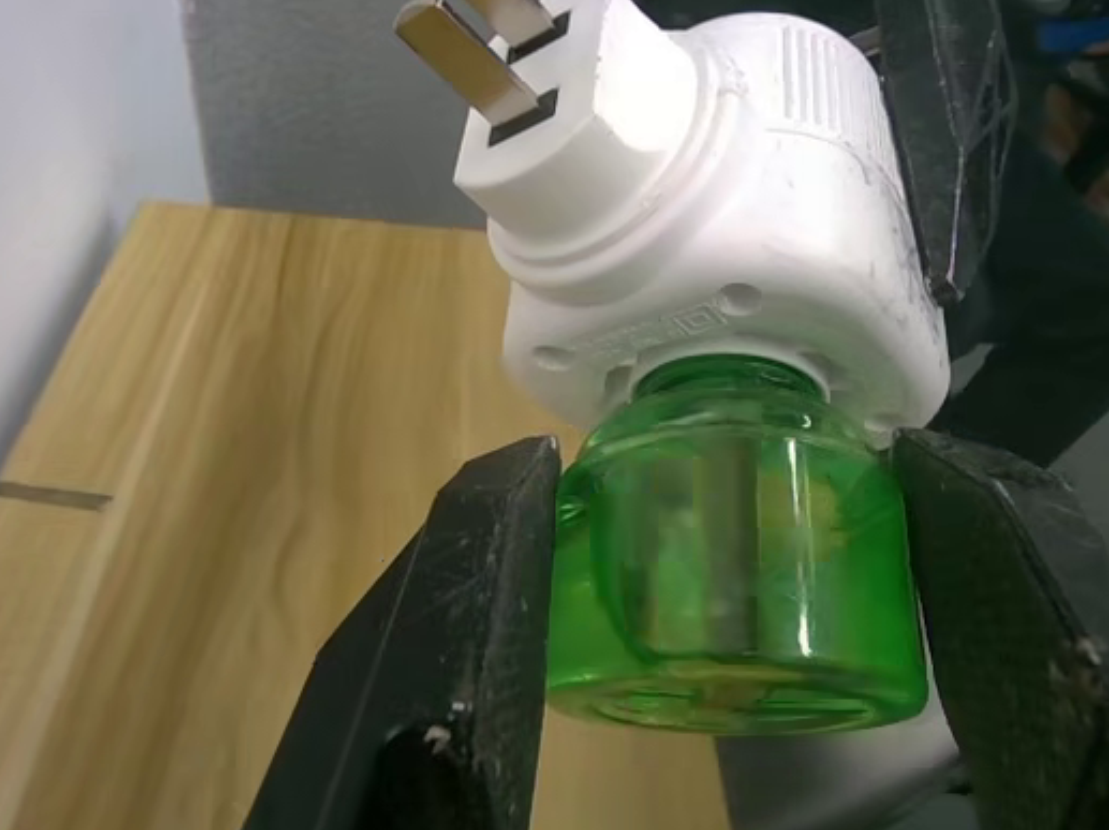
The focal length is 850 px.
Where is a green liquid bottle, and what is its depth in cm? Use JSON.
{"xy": [734, 605], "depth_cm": 8.3}
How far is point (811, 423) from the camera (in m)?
0.090
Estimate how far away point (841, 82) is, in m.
0.105
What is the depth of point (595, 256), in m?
0.093
